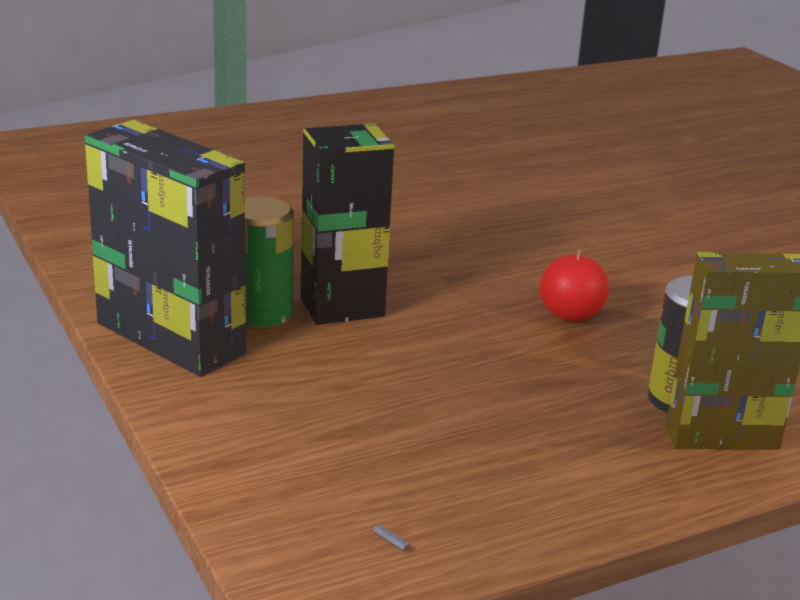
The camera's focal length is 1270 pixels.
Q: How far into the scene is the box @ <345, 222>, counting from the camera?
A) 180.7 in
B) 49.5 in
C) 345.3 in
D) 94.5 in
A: B) 49.5 in
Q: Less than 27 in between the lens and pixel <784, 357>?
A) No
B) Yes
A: A) No
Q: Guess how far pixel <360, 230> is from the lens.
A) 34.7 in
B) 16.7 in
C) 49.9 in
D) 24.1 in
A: C) 49.9 in
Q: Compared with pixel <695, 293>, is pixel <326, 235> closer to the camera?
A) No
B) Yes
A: A) No
